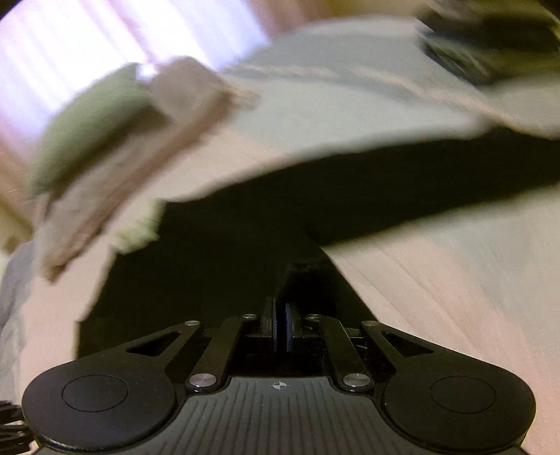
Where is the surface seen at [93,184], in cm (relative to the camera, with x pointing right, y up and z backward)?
(-37.2, 11.8, -43.7)

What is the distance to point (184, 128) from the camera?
468 mm

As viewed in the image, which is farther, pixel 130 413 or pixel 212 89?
pixel 212 89

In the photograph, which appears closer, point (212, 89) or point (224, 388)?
point (224, 388)

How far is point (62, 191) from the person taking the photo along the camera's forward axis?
43.4cm

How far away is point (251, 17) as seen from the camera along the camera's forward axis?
1119 millimetres

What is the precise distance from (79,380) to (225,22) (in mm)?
1691

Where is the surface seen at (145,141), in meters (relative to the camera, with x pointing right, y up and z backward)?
(-0.263, 0.203, -0.458)

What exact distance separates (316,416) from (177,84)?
23.79 inches

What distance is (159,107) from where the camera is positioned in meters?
0.454

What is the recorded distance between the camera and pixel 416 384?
0.053 m

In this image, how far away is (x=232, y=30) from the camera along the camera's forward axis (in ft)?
3.757

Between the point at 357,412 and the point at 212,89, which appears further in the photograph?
the point at 212,89

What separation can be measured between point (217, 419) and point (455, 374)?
0.063 m

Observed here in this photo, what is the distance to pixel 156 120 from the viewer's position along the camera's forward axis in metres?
0.457

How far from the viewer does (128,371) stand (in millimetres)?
56

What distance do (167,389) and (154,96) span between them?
57.2cm

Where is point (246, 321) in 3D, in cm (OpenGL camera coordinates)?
(-1.0, -2.8, -8.9)

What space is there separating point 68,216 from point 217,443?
59.5 centimetres

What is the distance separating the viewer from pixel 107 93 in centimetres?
38.7

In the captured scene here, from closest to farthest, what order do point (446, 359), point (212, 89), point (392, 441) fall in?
1. point (392, 441)
2. point (446, 359)
3. point (212, 89)

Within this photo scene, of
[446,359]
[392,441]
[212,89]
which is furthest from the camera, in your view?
[212,89]
